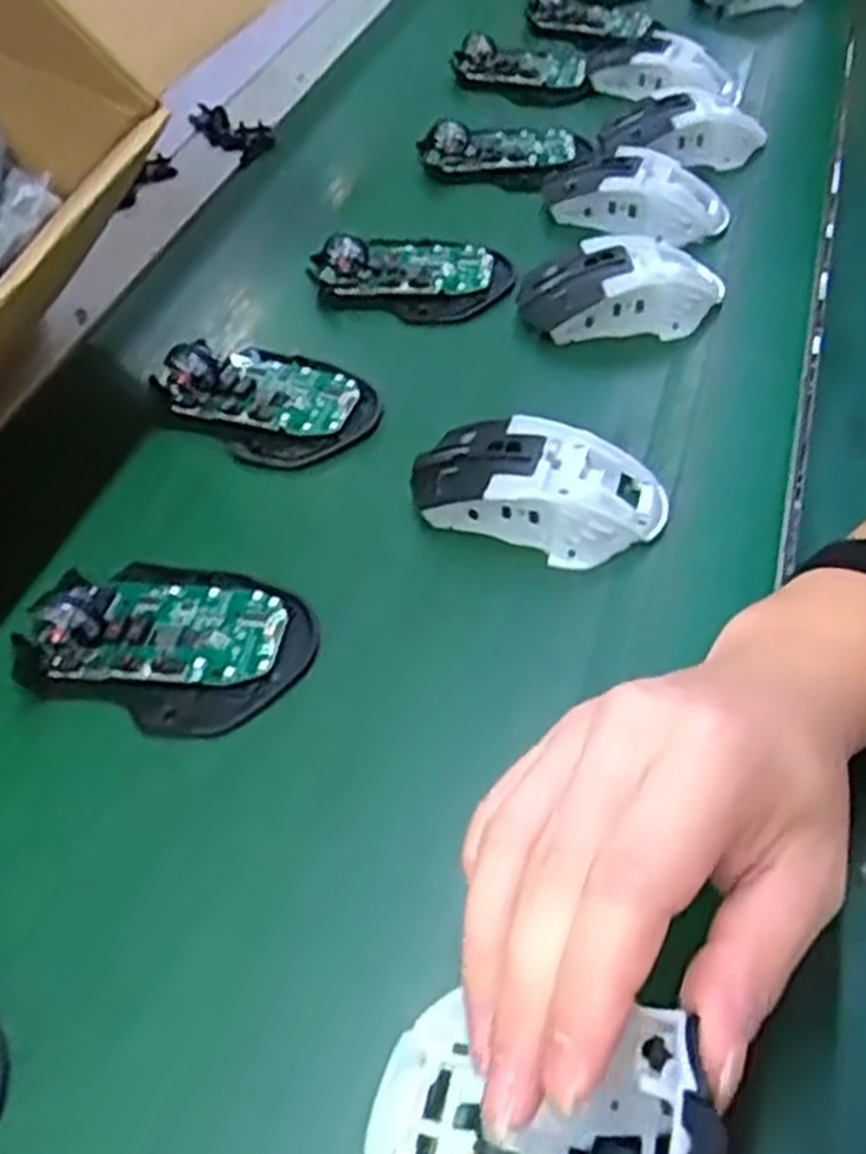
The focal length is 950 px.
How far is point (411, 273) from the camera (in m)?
0.545
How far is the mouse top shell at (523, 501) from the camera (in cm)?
44.0
